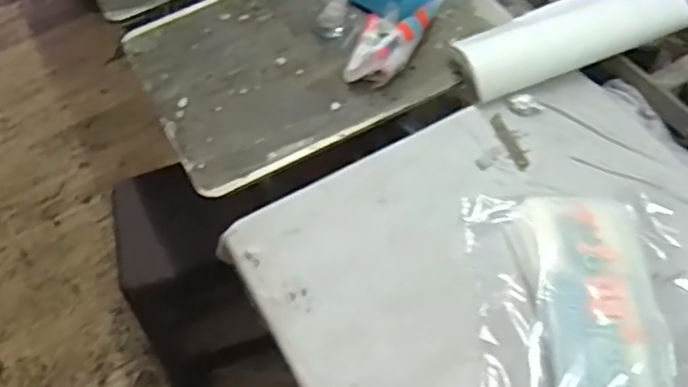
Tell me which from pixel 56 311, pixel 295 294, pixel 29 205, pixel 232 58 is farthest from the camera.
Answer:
pixel 29 205

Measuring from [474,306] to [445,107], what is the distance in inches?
12.50

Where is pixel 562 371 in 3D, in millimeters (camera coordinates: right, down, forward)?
(221, 181, 671)

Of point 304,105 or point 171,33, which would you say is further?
point 171,33

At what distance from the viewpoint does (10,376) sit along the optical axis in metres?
1.658

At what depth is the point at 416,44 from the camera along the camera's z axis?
1001 millimetres

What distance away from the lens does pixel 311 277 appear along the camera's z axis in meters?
0.819

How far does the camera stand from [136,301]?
124.1 cm

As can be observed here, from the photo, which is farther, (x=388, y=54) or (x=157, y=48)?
(x=157, y=48)

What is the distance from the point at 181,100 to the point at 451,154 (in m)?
0.417

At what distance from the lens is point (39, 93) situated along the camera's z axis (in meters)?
2.234

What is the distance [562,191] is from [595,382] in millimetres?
264

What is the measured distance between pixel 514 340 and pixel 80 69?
1.924 meters

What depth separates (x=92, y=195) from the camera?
1.942 metres

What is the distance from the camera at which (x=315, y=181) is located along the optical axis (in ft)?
3.000

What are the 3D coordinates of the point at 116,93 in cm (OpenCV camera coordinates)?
(-73.1, -32.1, 215.6)

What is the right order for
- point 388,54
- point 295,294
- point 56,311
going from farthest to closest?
point 56,311, point 388,54, point 295,294

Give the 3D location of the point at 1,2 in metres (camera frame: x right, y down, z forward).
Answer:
(-1.270, -0.709, 2.497)

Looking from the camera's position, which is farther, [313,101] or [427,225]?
[313,101]

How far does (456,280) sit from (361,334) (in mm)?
130

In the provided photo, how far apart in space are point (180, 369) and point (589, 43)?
3.670 feet

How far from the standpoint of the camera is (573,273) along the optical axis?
730mm

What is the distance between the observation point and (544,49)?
92.0 centimetres
